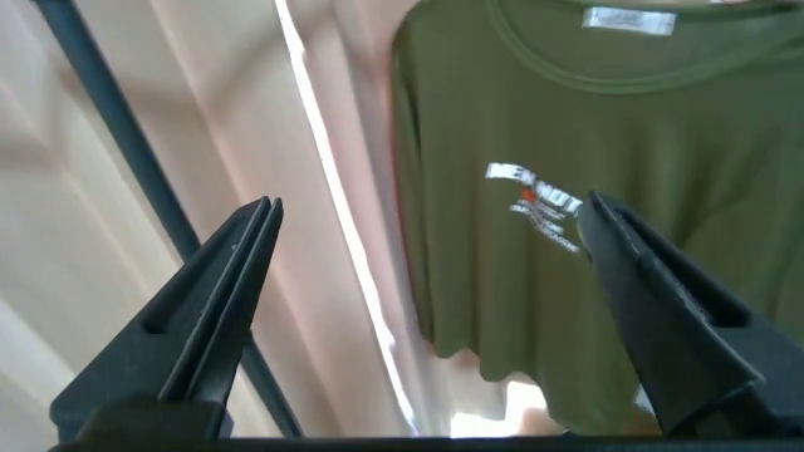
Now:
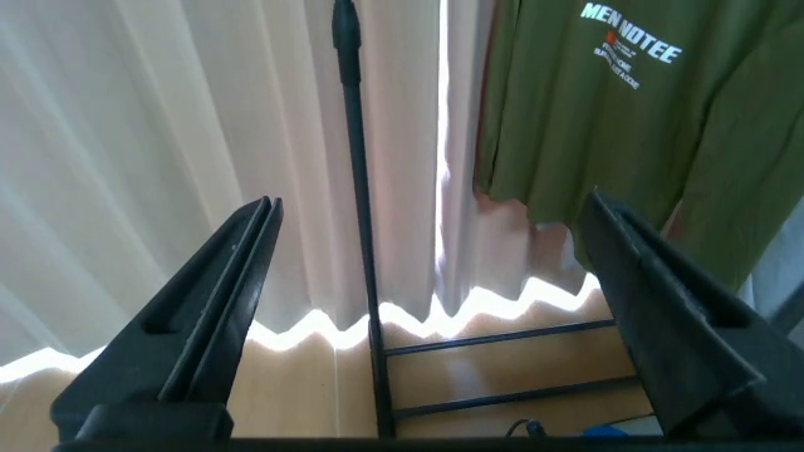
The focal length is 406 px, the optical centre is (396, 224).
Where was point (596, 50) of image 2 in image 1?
[514, 207]
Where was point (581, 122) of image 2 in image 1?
[518, 276]
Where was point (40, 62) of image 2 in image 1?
out of view
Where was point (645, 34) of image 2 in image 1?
[570, 197]
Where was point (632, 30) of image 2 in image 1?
[553, 192]
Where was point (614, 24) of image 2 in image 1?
[529, 182]
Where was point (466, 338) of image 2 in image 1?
out of view
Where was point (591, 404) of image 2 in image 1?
out of view
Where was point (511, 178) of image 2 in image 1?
[456, 331]
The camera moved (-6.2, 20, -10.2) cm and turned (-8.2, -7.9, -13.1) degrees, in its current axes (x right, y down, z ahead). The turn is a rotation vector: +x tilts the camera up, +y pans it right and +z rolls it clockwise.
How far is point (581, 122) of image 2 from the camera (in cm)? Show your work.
Match in image 1: (518, 276)
Lens distortion: small
Without the rotation = (518, 276) rotated by (8.2, 7.9, 13.1) degrees = (570, 253)
Disparity in y = 253 − 122 = 131 px
Pixels from centre = 253 − 224 = 29 px
Depth = (focal length × move down − pixels from centre × move ahead) ÷ disparity = (406 × 20 − 29 × (-10.2)) ÷ 131 = (8120 − (-295.8)) ÷ 131 = 8415.8 ÷ 131 = 64.2 cm
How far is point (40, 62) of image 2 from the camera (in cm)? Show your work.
Match in image 1: out of view, so can't triangulate
Depth by eye ≈ 56.5 cm
